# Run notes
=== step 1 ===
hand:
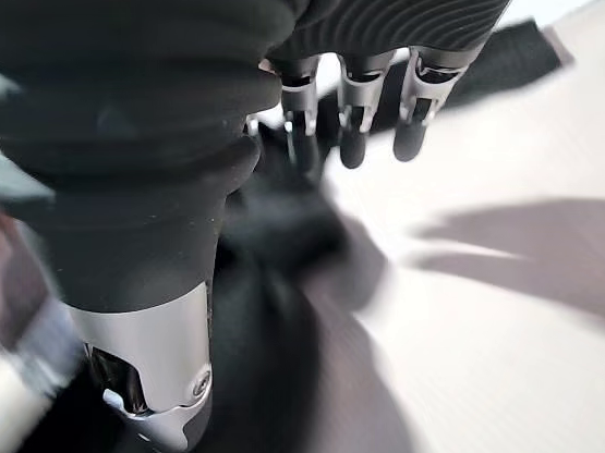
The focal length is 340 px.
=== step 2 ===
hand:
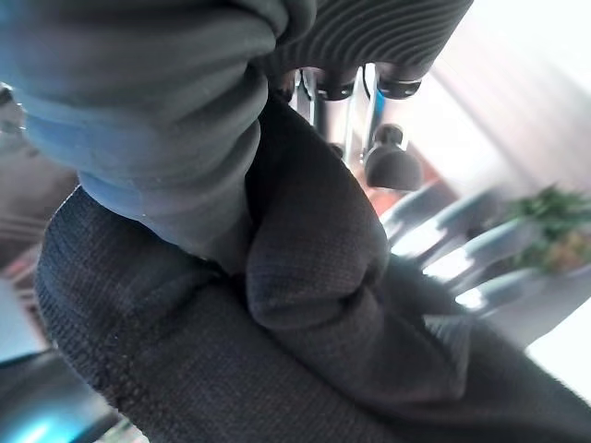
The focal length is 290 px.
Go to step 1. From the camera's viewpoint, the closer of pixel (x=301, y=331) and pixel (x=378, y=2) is pixel (x=378, y=2).
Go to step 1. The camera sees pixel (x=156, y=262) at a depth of 6 centimetres.
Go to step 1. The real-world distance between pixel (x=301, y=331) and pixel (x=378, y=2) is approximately 11 centimetres.
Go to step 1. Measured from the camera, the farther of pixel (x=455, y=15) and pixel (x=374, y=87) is pixel (x=374, y=87).
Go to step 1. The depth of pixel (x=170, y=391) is 7 centimetres.
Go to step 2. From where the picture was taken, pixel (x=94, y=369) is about 7 centimetres away.
